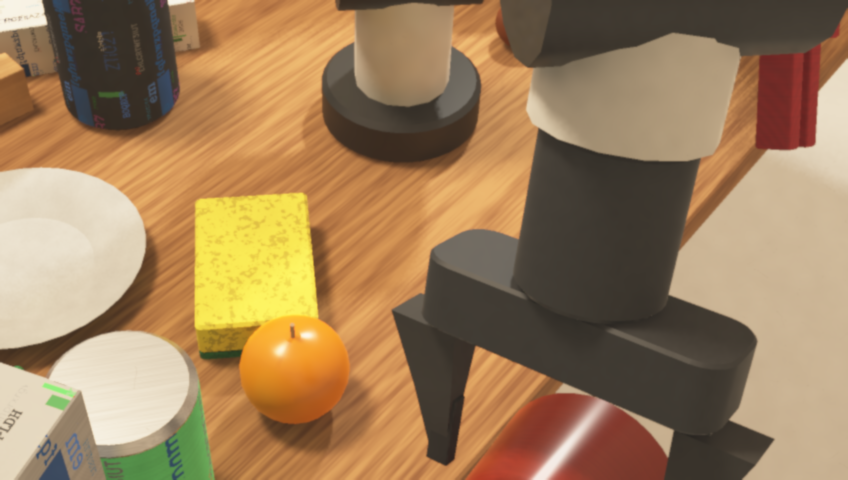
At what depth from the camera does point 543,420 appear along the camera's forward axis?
494 mm

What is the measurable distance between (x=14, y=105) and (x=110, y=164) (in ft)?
0.293

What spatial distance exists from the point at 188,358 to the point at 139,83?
0.309m

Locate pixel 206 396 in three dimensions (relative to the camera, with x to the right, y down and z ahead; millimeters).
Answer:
(-127, 91, 681)

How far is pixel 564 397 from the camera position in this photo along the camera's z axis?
50.8 centimetres

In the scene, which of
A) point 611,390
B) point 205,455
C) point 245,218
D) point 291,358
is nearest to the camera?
point 611,390

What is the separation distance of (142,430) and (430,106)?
36.5 cm

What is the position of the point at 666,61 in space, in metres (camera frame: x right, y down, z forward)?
(0.076, -0.056, 0.365)

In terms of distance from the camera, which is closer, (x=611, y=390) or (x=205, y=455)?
(x=611, y=390)

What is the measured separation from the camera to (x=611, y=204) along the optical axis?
0.391m

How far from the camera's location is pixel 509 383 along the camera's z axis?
697mm

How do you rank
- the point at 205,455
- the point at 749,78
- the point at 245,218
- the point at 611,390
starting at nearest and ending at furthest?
the point at 611,390 < the point at 205,455 < the point at 245,218 < the point at 749,78

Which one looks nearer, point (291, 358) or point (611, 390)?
point (611, 390)

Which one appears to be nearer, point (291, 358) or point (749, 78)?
point (291, 358)

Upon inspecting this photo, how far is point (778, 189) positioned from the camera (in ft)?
6.527

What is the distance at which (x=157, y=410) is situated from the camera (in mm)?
540

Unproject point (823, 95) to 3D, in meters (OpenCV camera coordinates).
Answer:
(0.744, -0.269, 2.176)

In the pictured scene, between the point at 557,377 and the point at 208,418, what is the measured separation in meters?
0.303

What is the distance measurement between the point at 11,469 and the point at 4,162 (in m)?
0.424

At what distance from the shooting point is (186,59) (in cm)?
90.2

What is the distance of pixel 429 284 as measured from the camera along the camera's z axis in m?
0.450

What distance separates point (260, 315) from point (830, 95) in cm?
174.6

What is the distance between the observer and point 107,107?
0.818 m
